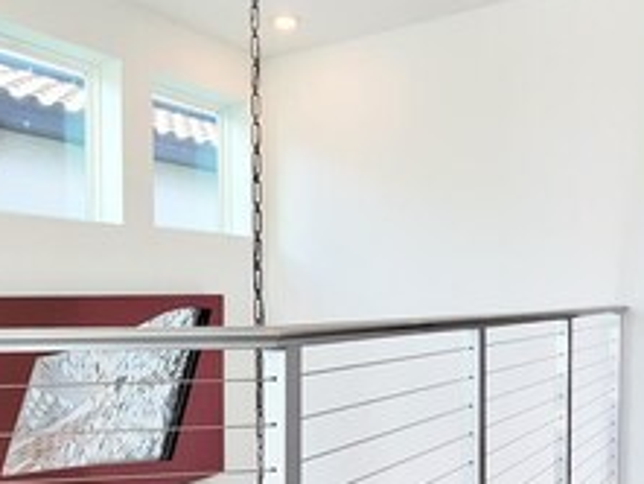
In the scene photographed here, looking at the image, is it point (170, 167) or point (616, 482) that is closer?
point (616, 482)

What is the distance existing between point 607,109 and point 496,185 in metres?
0.61

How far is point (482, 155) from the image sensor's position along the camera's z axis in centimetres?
381

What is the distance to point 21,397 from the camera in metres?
2.95

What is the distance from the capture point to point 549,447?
341 centimetres

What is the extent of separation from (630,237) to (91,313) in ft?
8.16

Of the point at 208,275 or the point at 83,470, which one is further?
the point at 208,275

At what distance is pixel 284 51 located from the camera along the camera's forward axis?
4407 mm

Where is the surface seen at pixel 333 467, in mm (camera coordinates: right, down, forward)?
(48, 1309, 4098)

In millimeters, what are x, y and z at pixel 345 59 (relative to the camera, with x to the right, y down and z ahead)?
(110, -1046, 4255)

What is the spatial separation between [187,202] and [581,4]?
7.43 ft

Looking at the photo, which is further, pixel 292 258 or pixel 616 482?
pixel 292 258

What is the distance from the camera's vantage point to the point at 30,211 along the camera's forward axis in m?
3.19

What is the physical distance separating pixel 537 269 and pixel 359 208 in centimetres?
106

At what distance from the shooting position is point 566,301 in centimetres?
352

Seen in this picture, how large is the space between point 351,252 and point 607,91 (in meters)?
1.54

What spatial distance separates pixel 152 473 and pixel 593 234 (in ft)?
7.72

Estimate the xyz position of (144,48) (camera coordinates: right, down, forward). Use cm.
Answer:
(-94, -99, 370)

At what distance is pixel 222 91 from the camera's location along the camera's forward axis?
4.25 m

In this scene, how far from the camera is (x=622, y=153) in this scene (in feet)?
11.2

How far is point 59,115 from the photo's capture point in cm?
344
